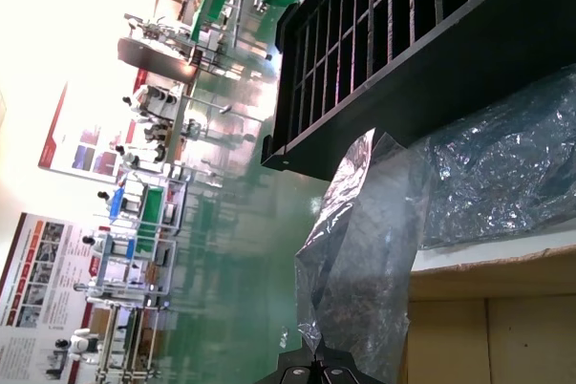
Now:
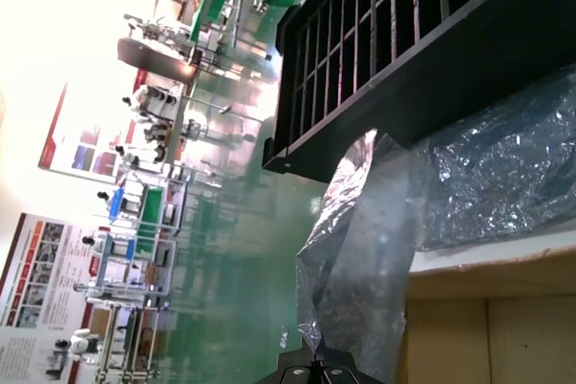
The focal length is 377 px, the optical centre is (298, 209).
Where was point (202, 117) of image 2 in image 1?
[203, 116]
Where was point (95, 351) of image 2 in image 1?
[95, 350]
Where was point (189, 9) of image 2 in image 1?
[189, 8]
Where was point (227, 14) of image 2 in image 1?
[228, 14]
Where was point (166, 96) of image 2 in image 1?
[167, 96]
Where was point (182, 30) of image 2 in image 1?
[183, 29]
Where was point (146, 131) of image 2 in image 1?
[146, 131]
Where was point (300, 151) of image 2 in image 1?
[298, 149]
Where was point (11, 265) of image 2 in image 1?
[12, 264]
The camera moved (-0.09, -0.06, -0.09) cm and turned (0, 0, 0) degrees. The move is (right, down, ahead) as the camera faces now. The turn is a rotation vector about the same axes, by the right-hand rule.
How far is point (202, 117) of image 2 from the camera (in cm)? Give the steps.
In image 1: (203, 116)
Lens distortion: small
Corrected for the turn = (203, 116) rotated by (0, 0, 0) degrees = (203, 116)
Shift in x = 203 - 202 = 1 px, too small to triangulate
Depth ≈ 690.4 cm
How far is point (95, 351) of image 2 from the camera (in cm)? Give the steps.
In image 1: (95, 350)
Lens distortion: small
Corrected for the turn = (95, 350) rotated by (0, 0, 0) degrees = (95, 350)
Shift in y = 350 - 351 = -1 px, too small to triangulate
Depth ≈ 619.4 cm
